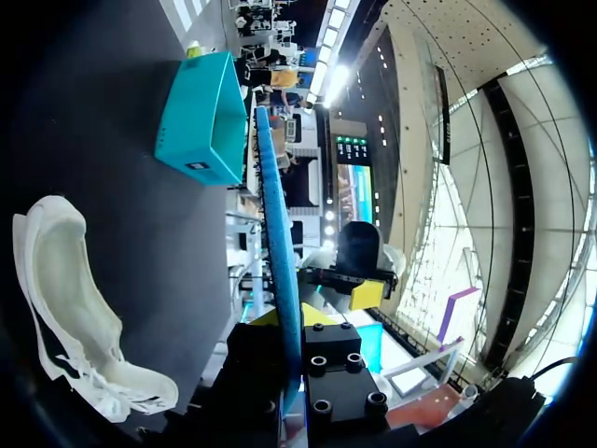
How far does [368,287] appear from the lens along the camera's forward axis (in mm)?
171

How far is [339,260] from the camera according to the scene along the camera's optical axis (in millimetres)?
282

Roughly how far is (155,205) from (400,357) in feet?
12.801

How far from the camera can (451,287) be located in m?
3.714

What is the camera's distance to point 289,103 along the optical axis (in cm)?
329.2

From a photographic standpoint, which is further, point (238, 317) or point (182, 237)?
point (238, 317)

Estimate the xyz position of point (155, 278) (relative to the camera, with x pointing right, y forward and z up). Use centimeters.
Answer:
(-30.8, 34.0, -10.9)

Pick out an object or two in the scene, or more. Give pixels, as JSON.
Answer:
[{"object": "insole", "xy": [277, 234]}]

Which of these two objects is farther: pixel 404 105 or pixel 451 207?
pixel 404 105

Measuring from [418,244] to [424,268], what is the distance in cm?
80.0

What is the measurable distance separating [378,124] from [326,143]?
2092 mm

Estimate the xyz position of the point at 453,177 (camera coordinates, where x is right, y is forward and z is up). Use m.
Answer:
(4.455, 4.152, 1.445)

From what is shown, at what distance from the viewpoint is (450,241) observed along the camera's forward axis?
415.8 centimetres

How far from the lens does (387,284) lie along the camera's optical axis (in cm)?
22.7

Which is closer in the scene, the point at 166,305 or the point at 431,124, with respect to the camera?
the point at 166,305

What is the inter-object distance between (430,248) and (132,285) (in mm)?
6182

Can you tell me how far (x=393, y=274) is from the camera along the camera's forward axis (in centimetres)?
23.0

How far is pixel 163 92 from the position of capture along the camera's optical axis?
0.291 m
